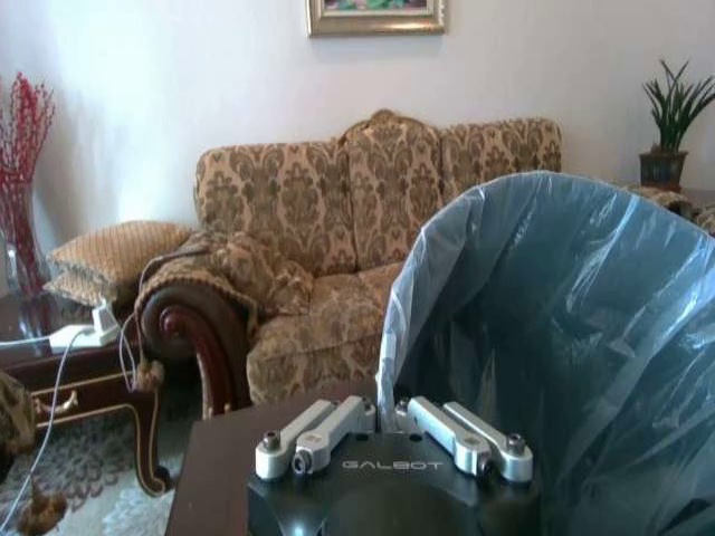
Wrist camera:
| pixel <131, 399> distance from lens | 135 centimeters |
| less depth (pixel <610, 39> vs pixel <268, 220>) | pixel <268, 220> |
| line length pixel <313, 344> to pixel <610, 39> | 267 centimeters |
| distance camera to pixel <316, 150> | 191 centimeters |
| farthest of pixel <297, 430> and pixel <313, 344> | pixel <313, 344> |
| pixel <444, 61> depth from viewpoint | 228 centimeters |
